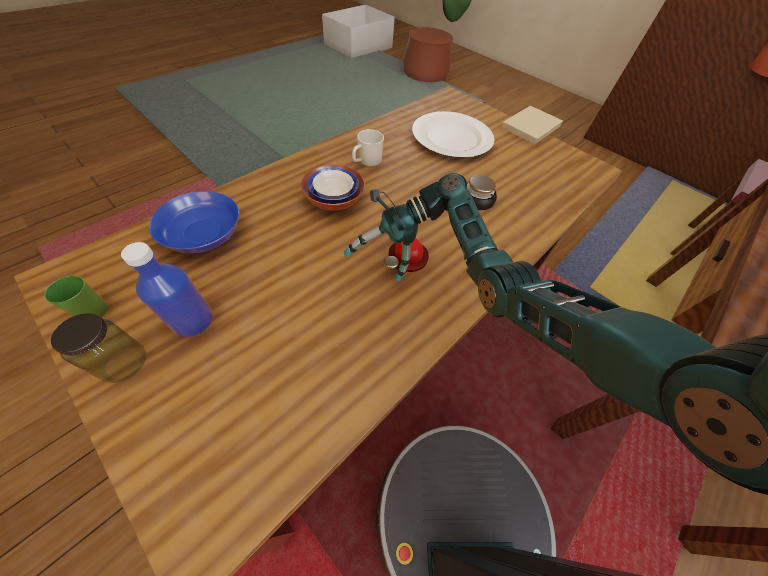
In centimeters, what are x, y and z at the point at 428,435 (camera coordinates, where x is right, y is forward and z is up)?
(15.1, 110.0, -50.2)

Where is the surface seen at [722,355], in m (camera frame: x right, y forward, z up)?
(0.268, 0.256, -0.053)

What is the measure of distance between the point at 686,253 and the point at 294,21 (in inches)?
182.21

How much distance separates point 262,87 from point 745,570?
4.039 metres

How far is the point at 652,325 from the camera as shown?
35.2 cm

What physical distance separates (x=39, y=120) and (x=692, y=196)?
4.860 m

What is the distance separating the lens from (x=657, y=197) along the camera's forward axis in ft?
7.712

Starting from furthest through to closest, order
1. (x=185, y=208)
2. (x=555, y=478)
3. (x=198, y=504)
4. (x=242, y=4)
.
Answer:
(x=242, y=4)
(x=555, y=478)
(x=185, y=208)
(x=198, y=504)

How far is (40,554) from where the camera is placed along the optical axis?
3.426ft

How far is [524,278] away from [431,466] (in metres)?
0.783

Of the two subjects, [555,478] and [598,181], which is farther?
[555,478]

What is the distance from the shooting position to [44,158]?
2159mm

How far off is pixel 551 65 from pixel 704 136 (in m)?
1.683

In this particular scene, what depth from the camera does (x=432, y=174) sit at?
112.8cm

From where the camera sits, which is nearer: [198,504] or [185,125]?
[198,504]

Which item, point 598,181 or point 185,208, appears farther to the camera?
point 598,181

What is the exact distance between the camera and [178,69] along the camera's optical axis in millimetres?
3010

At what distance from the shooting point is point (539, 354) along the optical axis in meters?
1.552

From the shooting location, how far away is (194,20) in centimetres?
372.2

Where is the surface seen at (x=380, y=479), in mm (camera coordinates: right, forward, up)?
(-13, 1210, -717)

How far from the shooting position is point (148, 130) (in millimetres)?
2423

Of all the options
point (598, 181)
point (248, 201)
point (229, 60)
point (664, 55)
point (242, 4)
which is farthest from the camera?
point (242, 4)

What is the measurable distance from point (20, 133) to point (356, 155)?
2.799m
